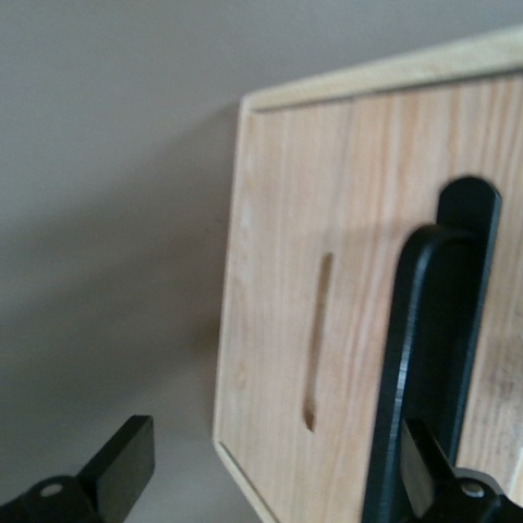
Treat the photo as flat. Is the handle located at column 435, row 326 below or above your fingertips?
Above.
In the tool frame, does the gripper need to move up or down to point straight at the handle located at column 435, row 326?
Up.
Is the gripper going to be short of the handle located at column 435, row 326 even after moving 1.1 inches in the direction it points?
Nope.
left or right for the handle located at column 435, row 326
Right.
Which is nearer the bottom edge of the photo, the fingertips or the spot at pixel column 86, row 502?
The spot at pixel column 86, row 502.
